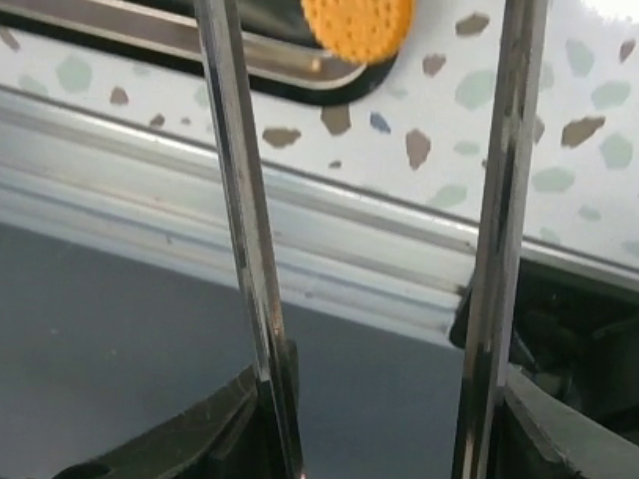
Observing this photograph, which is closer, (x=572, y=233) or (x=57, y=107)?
(x=572, y=233)

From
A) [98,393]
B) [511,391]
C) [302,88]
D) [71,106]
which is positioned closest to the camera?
[511,391]

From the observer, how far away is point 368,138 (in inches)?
11.65

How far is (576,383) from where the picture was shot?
30.5cm

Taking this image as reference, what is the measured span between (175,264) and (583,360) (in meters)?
0.237

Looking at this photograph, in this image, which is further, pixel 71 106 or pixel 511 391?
pixel 71 106

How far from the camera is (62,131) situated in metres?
0.336

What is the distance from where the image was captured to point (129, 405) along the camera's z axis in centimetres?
47.6

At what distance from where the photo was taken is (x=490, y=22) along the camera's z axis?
250 mm

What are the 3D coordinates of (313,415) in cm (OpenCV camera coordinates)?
(-0.4, 12.4, 43.2)

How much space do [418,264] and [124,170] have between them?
16.4 centimetres

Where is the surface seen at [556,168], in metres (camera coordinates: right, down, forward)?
(0.111, -0.033, 0.281)

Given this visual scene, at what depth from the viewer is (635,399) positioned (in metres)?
0.275

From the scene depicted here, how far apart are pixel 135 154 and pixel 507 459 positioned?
0.919 feet

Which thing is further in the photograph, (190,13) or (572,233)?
(572,233)

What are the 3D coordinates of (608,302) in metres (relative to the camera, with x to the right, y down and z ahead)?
(0.152, 0.033, 0.310)

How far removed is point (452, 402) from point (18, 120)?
298 millimetres

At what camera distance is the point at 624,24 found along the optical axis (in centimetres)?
23.6

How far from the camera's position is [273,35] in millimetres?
275

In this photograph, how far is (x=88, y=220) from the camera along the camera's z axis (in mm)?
368

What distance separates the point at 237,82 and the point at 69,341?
15.29 inches

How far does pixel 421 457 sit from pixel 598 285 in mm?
199

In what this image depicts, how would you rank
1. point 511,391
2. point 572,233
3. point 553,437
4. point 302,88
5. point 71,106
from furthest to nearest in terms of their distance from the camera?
point 71,106 → point 572,233 → point 302,88 → point 511,391 → point 553,437
